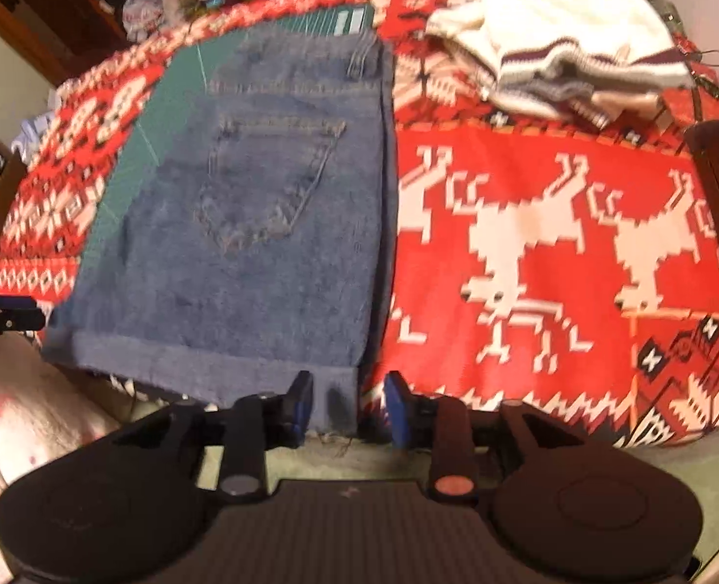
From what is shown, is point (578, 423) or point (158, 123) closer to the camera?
point (578, 423)

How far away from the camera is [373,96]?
26.8cm

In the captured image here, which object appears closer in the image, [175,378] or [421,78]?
[175,378]

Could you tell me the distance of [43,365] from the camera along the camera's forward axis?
25.7cm

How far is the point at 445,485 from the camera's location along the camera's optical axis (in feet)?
0.183

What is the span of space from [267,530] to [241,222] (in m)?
0.252

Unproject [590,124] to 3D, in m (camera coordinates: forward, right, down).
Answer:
(0.237, 0.195, -0.140)

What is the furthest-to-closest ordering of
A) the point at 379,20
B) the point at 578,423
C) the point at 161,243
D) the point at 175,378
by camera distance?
1. the point at 379,20
2. the point at 161,243
3. the point at 175,378
4. the point at 578,423

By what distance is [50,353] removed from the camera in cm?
25.3

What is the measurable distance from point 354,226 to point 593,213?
0.177 metres

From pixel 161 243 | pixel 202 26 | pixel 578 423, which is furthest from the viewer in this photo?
pixel 202 26

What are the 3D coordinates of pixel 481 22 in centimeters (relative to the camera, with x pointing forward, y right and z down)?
(28.2, 12.7, -27.4)

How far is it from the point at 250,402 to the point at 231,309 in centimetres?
17.2

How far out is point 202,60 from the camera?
15.17 inches

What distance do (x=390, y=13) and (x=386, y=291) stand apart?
0.341 meters

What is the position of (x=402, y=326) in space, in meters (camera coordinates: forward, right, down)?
(0.231, 0.027, 0.022)

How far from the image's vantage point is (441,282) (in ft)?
0.768

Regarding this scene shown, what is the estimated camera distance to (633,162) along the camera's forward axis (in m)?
0.225

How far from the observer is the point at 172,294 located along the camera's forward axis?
0.265 m

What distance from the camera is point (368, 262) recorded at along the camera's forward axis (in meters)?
0.237

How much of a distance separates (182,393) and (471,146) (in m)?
0.287

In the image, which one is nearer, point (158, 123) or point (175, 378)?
point (175, 378)

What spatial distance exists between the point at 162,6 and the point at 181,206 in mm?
2264
